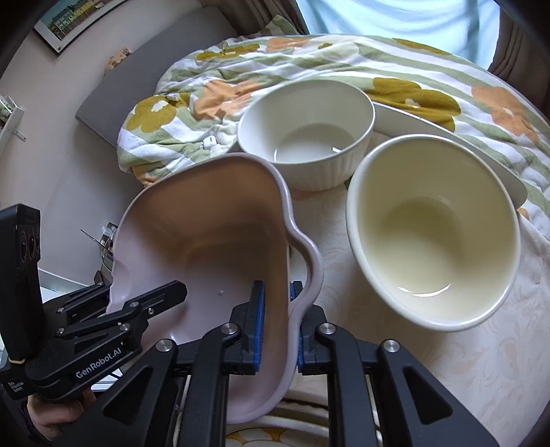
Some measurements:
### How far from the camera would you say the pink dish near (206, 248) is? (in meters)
The camera is 0.179 m from the pink dish near (206, 248).

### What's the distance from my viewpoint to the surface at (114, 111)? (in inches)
The surface at (114, 111) sits about 24.3 in away.

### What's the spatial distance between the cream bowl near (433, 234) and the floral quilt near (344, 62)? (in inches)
Around 26.3 in.

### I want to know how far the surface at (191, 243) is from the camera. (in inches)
Looks like 7.2 in.

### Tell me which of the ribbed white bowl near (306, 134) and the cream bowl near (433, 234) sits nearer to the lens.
The cream bowl is nearer the lens.

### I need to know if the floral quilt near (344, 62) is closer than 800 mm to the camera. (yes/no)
yes

